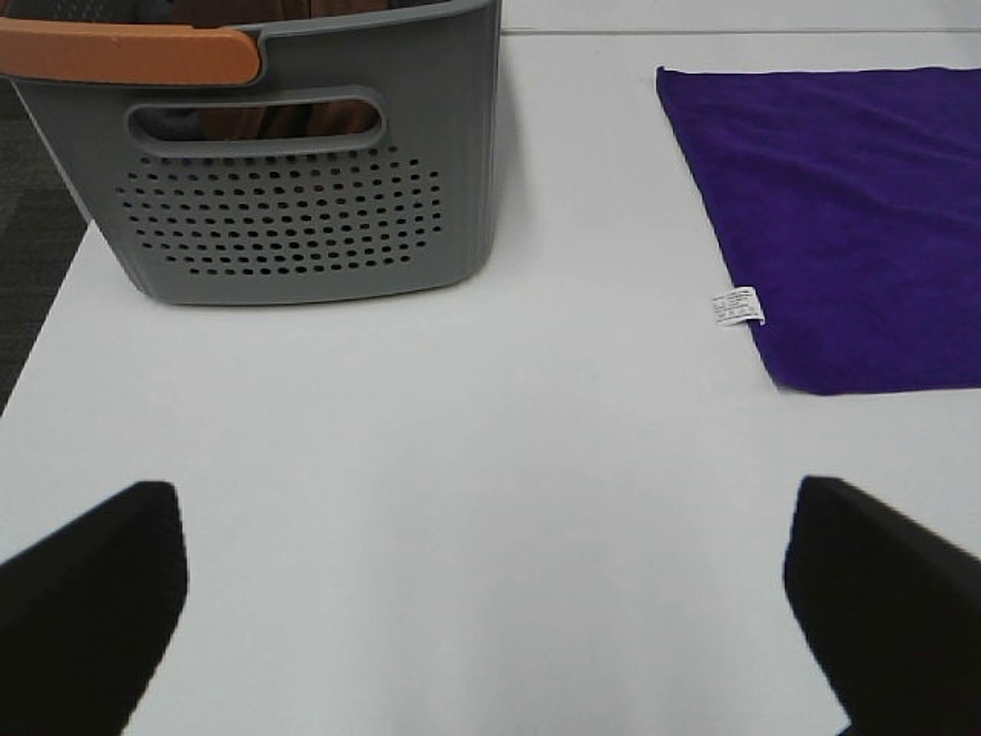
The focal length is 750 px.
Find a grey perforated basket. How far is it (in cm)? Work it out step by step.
Position in the image: (373, 213)
Edges: (77, 190), (492, 137)
Span in pixels = √((492 - 77)² + (190 - 137)²) = 418 px
True span ≈ 21.7 cm
Depth = focal length · true span / span in pixels = 750 · 21.7 / 418 = 38.9 cm
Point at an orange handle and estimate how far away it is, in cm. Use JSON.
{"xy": [39, 49], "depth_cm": 32.0}
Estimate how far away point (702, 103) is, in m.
0.601
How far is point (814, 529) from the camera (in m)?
0.113
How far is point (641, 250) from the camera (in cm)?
50.6
